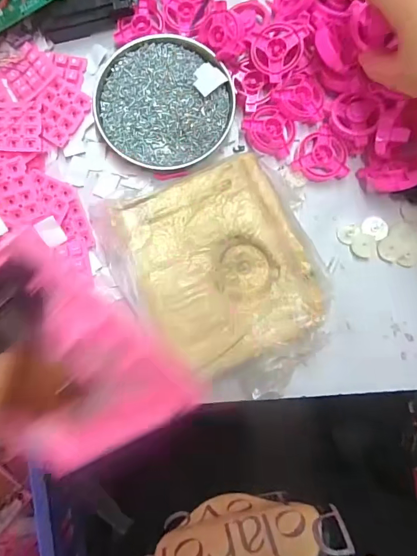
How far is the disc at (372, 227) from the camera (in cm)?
37.9
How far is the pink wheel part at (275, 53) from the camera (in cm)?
37.2
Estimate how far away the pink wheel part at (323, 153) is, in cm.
38.3
